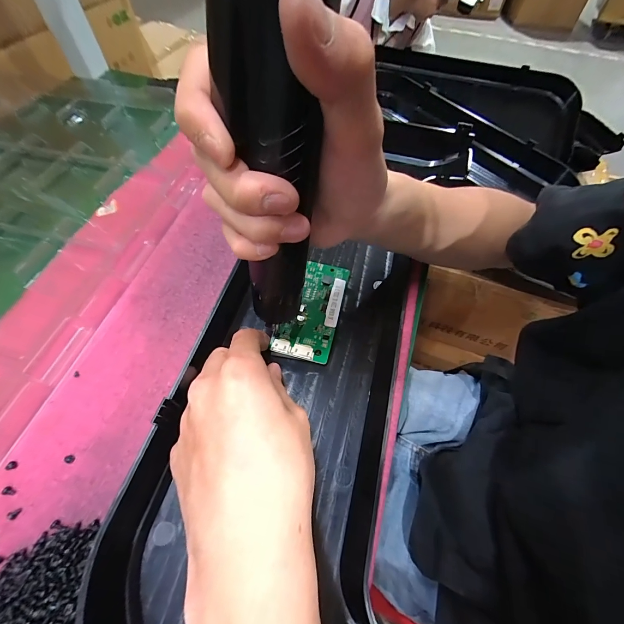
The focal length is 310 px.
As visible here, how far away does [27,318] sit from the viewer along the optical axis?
10.43 inches

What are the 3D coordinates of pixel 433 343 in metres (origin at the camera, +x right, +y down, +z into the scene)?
(0.334, 0.088, 0.860)

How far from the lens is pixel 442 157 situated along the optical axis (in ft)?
1.217

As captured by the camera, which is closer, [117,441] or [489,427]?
[117,441]

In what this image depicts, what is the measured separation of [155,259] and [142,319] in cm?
6.5

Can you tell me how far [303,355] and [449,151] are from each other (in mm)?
303

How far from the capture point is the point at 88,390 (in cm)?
23.6

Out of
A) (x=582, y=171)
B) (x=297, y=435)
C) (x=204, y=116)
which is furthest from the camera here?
(x=582, y=171)

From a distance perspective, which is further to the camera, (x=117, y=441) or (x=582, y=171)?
(x=582, y=171)

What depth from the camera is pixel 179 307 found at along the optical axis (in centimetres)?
27.6

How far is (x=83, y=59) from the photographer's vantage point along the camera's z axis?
1.571 ft

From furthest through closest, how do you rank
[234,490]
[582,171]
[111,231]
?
[582,171]
[111,231]
[234,490]

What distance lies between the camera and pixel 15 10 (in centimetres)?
71.9

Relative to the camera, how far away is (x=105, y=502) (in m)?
0.197

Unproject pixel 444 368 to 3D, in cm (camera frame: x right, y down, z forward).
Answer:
(39.2, 16.7, 92.3)

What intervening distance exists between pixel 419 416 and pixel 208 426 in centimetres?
31.1

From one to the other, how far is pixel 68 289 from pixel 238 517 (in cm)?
26.6

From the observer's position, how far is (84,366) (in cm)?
24.4

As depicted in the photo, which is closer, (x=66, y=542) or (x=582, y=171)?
(x=66, y=542)

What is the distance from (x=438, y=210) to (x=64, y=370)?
0.302m

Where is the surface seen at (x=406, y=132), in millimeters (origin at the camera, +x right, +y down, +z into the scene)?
(109, -207, 360)

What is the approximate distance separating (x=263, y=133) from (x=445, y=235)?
0.170 m

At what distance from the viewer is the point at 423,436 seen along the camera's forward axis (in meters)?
0.387
